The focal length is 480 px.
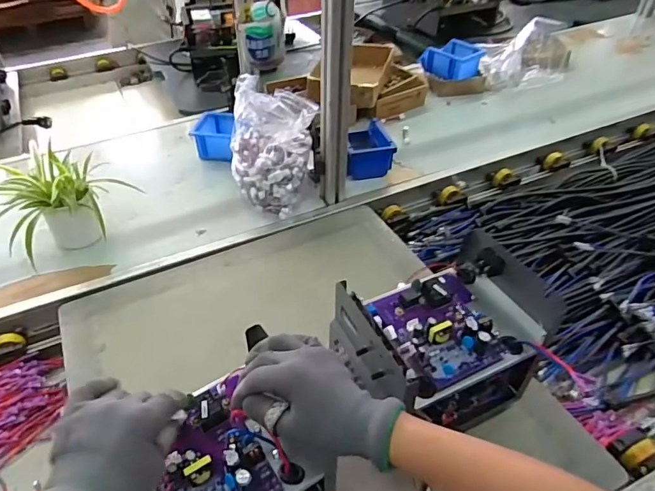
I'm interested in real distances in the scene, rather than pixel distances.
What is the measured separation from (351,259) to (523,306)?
316mm

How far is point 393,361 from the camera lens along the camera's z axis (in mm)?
488

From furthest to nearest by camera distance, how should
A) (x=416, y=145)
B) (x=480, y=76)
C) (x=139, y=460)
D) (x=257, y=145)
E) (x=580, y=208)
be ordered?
(x=480, y=76), (x=416, y=145), (x=580, y=208), (x=257, y=145), (x=139, y=460)

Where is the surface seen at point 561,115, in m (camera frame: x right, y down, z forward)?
(0.585, -0.328, 1.251)

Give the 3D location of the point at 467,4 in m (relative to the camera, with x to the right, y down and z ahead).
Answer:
(0.466, -0.809, 1.647)

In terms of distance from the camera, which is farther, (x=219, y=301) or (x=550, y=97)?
(x=550, y=97)

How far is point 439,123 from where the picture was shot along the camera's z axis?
1.22 meters

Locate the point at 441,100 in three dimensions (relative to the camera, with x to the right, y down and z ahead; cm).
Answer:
(30.1, -38.6, 130.0)

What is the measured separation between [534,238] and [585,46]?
101.7 centimetres

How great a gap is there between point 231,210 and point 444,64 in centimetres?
75.2

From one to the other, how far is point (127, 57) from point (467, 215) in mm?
1291

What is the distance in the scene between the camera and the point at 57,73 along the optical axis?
153.5cm

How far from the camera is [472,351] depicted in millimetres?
543

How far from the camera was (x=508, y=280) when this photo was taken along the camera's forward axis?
604 mm

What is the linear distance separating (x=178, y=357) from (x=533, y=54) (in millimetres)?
1228

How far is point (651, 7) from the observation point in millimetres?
1719

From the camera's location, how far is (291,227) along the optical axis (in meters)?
0.88

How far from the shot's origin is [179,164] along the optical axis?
1.09m

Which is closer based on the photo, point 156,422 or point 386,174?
point 156,422

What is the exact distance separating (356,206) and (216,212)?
283mm

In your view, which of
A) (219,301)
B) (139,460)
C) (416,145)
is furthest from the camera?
(416,145)

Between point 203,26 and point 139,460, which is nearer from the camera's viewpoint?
point 139,460

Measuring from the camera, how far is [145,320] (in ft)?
2.47
